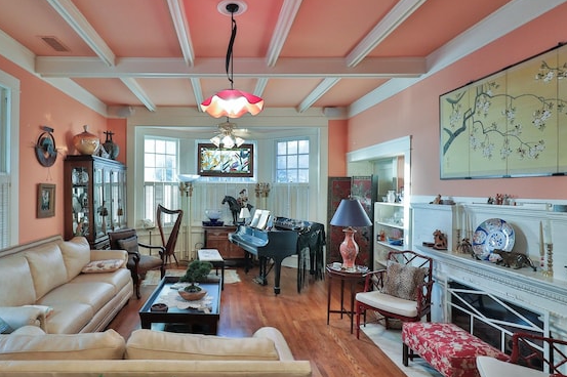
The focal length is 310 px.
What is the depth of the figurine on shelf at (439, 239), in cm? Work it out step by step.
Endpoints: (439, 229), (439, 250)
True size ≈ 19.3 cm
Size in pixels = 250 − 229 = 21 px
Depth = focal length × true size ÷ size in pixels = 310 × 19.3 ÷ 21 = 284.9 cm
